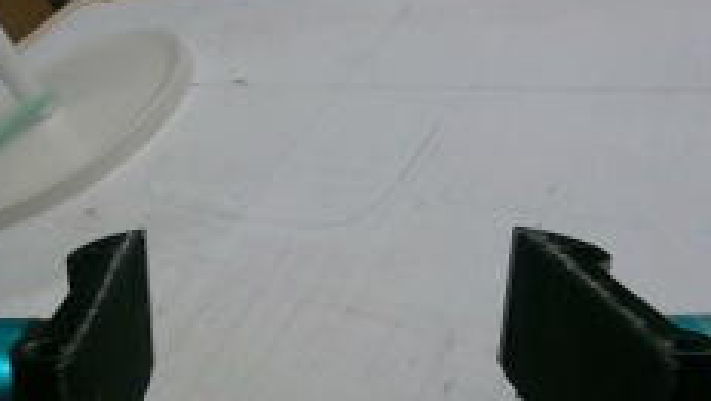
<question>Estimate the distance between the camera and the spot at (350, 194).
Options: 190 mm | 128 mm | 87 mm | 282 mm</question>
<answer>282 mm</answer>
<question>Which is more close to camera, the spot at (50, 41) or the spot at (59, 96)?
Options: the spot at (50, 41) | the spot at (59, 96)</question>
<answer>the spot at (59, 96)</answer>
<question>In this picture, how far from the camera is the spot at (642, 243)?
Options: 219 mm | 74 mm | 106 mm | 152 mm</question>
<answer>219 mm</answer>
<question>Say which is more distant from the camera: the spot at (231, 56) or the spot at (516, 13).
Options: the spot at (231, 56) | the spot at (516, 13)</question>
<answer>the spot at (231, 56)</answer>
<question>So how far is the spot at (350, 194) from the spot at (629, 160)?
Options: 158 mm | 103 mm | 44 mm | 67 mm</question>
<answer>103 mm</answer>
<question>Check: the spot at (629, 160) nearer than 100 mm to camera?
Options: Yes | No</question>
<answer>No</answer>
